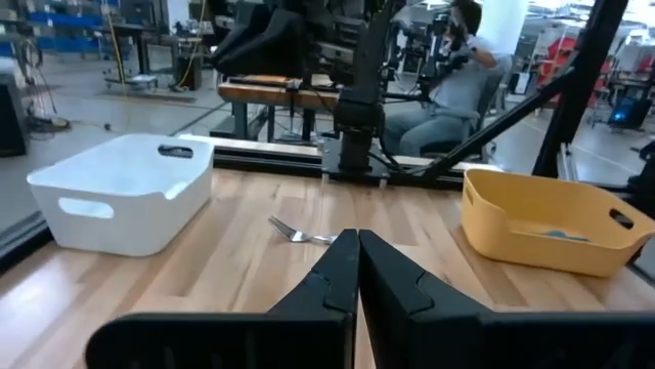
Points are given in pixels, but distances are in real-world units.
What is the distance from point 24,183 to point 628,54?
7.05m

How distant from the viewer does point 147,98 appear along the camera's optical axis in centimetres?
465.2

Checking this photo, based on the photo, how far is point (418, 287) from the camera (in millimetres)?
66

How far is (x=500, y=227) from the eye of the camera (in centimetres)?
39.8

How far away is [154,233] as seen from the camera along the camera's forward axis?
1.194ft

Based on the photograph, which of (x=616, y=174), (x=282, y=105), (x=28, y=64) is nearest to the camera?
(x=282, y=105)

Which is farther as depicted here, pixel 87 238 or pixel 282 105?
pixel 282 105

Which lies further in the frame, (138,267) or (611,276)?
(611,276)

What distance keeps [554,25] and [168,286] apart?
5734 millimetres

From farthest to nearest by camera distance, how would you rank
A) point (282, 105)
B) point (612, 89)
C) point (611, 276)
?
point (612, 89), point (282, 105), point (611, 276)

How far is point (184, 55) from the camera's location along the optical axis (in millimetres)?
5302

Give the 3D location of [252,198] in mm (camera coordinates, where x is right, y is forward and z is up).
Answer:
(-122, 526, -17)

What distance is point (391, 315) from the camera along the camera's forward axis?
0.07 meters

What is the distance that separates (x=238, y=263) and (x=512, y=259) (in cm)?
33.7

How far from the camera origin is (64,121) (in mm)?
3389

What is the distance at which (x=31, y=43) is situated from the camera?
4.31 meters

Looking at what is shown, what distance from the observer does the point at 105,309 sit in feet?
0.98

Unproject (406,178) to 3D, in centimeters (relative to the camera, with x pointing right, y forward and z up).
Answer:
(14.6, 62.7, 1.6)

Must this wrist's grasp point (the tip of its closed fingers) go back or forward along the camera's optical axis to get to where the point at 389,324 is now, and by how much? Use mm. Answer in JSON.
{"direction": "back", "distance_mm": 39}

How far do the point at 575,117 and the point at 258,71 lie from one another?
56.4 centimetres

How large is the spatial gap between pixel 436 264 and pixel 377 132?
0.903 ft

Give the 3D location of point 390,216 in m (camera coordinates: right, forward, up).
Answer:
(0.094, 0.515, -0.046)

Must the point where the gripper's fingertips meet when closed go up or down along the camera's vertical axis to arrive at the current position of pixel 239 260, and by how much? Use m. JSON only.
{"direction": "down", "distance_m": 0.066}

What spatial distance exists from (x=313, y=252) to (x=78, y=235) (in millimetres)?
261

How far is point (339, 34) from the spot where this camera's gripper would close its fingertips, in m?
0.24

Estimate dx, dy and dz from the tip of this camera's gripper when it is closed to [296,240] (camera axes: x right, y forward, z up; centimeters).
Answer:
(-5.3, 31.9, -4.9)

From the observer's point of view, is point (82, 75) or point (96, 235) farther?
point (82, 75)
